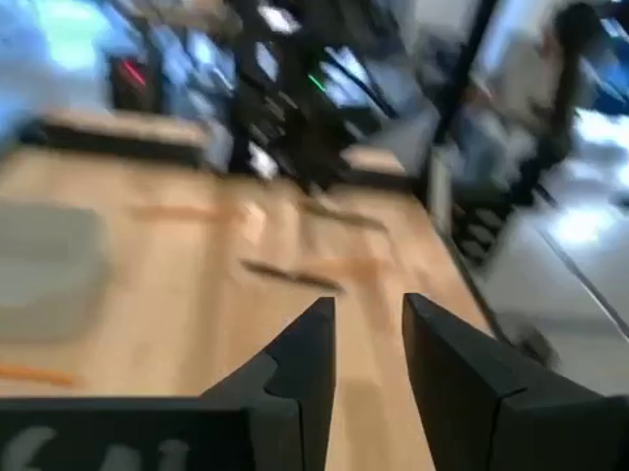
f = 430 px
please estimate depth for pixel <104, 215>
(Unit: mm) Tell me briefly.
The range from the camera to pixel <104, 215> is 618mm.

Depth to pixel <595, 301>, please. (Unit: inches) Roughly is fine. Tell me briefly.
The z-distance from the camera to pixel <595, 301> is 86in.

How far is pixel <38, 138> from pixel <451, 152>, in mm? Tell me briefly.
Pixel <38, 138> and pixel <451, 152> are 735mm apart.

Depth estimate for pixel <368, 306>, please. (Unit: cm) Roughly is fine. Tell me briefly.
Pixel <368, 306> has a depth from the camera of 57cm.

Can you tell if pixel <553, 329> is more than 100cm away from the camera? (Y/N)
Y

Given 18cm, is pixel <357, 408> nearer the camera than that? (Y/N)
N

